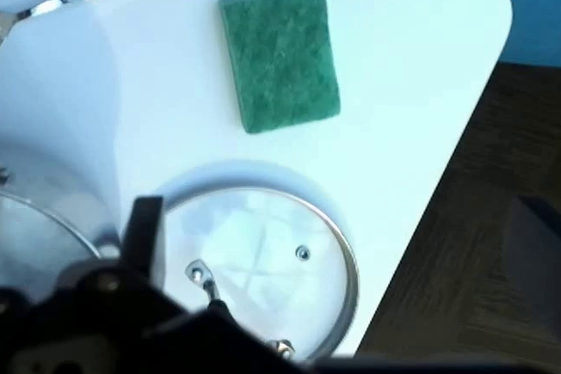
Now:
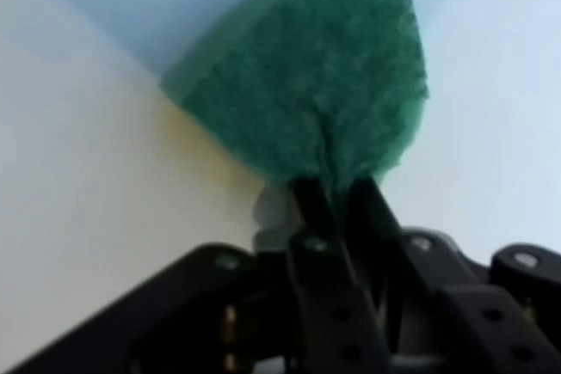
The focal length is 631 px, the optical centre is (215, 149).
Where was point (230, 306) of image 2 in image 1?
on the gripper
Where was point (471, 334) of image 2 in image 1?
on the gripper
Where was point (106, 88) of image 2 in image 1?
[200, 36]
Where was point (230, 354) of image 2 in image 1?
on the gripper
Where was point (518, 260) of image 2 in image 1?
on the gripper
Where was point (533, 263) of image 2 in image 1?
on the gripper
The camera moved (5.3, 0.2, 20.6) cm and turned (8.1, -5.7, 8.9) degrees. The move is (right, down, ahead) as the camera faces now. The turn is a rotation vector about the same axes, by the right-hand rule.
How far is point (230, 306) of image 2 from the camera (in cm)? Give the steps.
In image 1: it moves with the camera, so can't triangulate
Depth by eye ≈ 11.6 cm
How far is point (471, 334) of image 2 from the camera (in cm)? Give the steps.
In image 1: it moves with the camera, so can't triangulate
Depth by eye ≈ 9.3 cm
